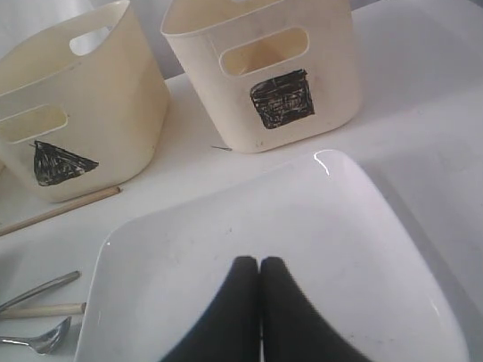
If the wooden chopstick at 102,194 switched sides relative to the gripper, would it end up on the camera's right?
Yes.
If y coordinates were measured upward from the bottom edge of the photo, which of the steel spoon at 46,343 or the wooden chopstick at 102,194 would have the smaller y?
The steel spoon.
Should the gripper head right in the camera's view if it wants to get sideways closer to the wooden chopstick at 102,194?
No.
